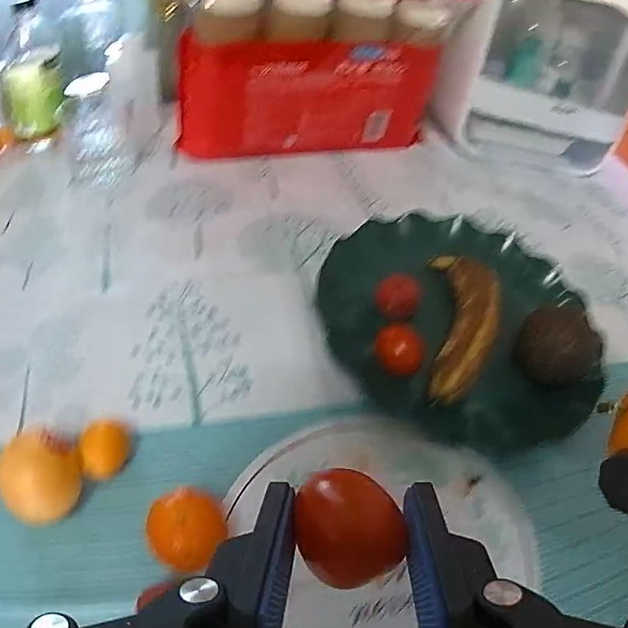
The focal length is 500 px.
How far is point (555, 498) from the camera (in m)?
0.320
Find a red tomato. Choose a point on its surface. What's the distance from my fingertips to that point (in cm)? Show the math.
Where the fingertips would meet: at (341, 503), depth ~ 13.1 cm
Red tomato: at (350, 526), depth ~ 10.8 cm
Ahead = object depth - fingertip depth = 10.8 - 13.1 = -2.3 cm
Right of the fingertips ~ 0.2 cm
Down from the fingertips ~ -0.1 cm
Total distance = sqrt(ahead**2 + right**2 + down**2) = sqrt((-2.3)**2 + 0.2**2 + (-0.1)**2) = 2.3 cm
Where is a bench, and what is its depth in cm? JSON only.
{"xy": [22, 279], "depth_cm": 36.3}
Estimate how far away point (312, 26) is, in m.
0.389
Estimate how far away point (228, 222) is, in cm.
43.7
